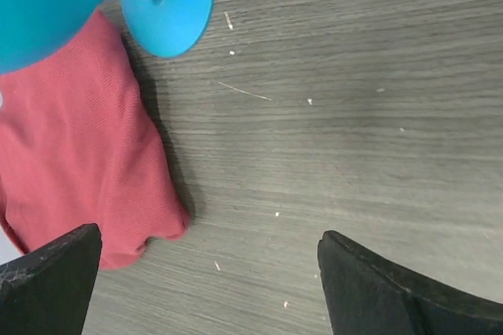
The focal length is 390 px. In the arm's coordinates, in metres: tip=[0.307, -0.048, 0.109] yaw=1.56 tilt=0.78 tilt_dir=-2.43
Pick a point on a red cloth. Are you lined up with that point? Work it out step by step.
Red cloth: pixel (76, 151)
Spot straight below the gripper: (302, 174)
Offset right in the picture ≈ -0.170 m
Offset up in the picture ≈ -0.005 m, after correcting for the viewing angle (in raw pixels, the point is above the landing spot)
Picture right, in the arm's axes = (cos(yaw), sin(yaw)) = (cos(1.56), sin(1.56)) = (0.011, 1.000)
Picture up, in the arm's axes = (-sin(yaw), cos(yaw)) = (-1.000, 0.011)
Move = offset right × picture right + offset up × picture up = -0.170 × (0.011, 1.000) + (-0.005) × (-1.000, 0.011) = (0.003, -0.170) m
Goal = tip + move = (0.307, -0.048) + (0.003, -0.170) = (0.310, -0.218) m
Length of the move = √(0.003² + (-0.170)²) = 0.170 m
Lined up (within 0.02 m)? 0.170 ≥ 0.02, so no
